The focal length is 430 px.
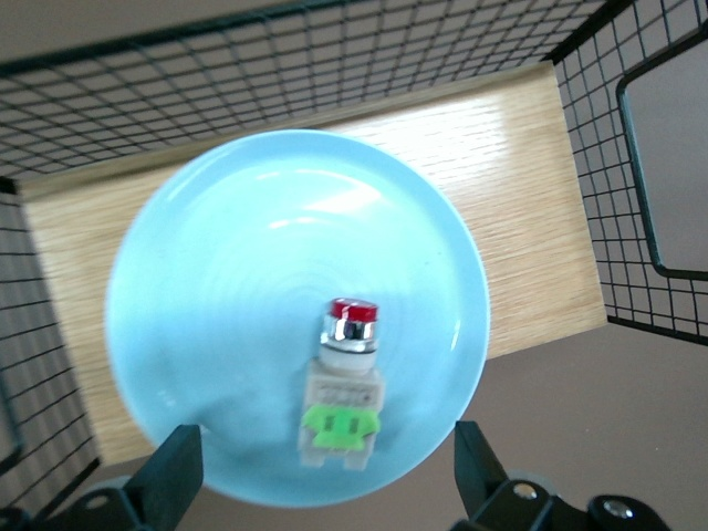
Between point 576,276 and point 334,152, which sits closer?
point 334,152

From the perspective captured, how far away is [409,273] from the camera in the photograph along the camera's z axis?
0.229 m

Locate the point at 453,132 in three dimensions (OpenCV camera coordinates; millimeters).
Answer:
(52, -75, 232)

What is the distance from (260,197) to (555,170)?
16.3 centimetres

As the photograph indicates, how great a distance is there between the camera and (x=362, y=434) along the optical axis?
20.0 cm

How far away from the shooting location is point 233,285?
22.0 centimetres

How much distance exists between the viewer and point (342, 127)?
0.226 m

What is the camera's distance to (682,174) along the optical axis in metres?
0.431

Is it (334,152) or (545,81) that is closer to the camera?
(334,152)

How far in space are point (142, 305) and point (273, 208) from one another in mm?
80

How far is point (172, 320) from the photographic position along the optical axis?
214 mm

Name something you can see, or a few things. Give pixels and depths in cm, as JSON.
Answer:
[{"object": "small white-beige red button", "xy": [345, 382], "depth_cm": 19.9}]

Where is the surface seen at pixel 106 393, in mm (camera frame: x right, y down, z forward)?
(-130, 64, 220)

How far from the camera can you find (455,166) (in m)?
0.233

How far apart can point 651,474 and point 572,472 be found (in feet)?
0.299

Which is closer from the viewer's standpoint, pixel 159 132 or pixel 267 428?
pixel 159 132

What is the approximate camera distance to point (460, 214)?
23.5cm

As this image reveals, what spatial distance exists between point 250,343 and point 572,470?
0.379m
